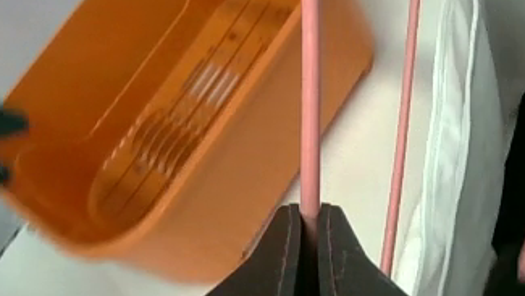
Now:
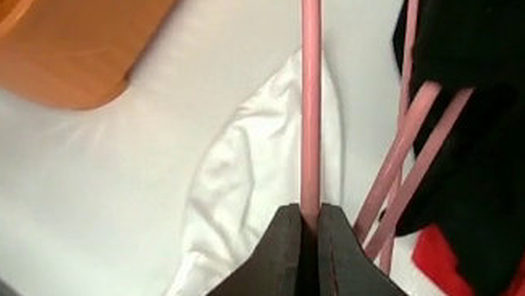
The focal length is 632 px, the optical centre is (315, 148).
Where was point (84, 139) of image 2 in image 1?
out of view
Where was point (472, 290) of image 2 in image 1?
out of view
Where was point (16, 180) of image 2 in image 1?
out of view
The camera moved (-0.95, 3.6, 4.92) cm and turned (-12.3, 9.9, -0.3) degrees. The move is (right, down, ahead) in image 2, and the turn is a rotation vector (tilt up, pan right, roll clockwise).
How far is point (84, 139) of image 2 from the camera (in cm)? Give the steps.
Same point in image 1: out of view, so can't triangulate
Estimated depth: about 56.6 cm
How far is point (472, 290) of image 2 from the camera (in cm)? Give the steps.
Same point in image 1: out of view, so can't triangulate
Estimated depth: about 43.5 cm
